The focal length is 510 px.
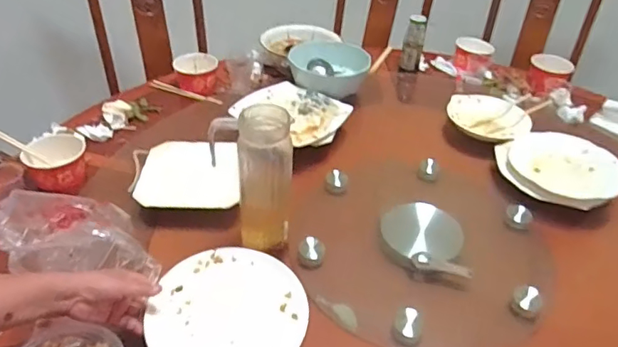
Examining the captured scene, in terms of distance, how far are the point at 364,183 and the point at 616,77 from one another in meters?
1.510

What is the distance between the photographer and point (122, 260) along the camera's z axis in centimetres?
72.3

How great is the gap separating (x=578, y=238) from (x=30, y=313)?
87.6cm

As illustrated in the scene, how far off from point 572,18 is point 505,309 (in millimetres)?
1516

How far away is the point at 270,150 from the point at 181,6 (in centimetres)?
129.6

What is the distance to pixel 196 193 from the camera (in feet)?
3.007

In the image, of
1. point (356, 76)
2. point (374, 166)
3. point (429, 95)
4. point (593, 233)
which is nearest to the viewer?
point (593, 233)

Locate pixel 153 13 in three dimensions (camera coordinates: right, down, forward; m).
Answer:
(-0.553, -0.568, 1.812)

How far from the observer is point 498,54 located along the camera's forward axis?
2.121 meters

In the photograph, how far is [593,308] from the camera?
0.815 meters

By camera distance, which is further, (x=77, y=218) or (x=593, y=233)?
(x=593, y=233)

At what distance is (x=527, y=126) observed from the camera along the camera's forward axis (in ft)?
3.808

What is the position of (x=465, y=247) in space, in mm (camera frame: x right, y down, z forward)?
(286, 136, 932)

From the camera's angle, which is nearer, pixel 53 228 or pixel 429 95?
pixel 53 228

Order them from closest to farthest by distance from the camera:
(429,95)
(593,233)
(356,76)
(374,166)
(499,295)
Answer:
(499,295) → (593,233) → (374,166) → (356,76) → (429,95)

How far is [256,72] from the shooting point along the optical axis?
4.546 ft

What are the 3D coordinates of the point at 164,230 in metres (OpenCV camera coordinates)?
(-0.262, 0.102, 0.922)

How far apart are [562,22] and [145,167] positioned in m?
1.709

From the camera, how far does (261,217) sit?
81.8 cm

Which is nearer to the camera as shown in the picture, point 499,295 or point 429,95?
point 499,295

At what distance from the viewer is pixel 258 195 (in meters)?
0.797

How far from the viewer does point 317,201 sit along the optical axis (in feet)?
3.350

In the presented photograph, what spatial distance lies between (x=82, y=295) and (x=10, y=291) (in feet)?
0.261
